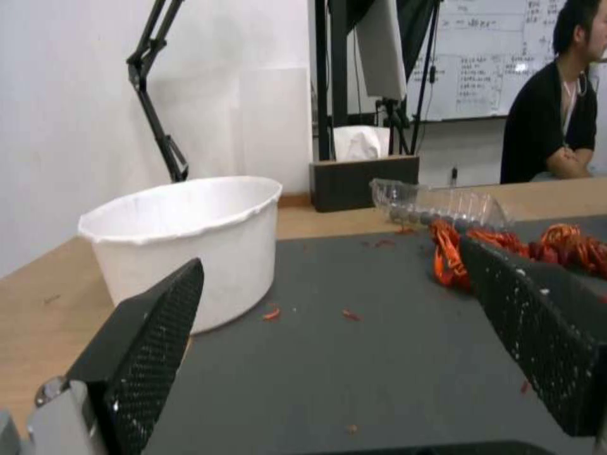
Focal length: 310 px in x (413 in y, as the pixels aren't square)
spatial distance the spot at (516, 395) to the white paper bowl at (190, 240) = 279 millimetres
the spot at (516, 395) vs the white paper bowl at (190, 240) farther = The white paper bowl at (190, 240)
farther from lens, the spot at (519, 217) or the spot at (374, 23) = The spot at (374, 23)
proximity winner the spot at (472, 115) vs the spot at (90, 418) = The spot at (90, 418)
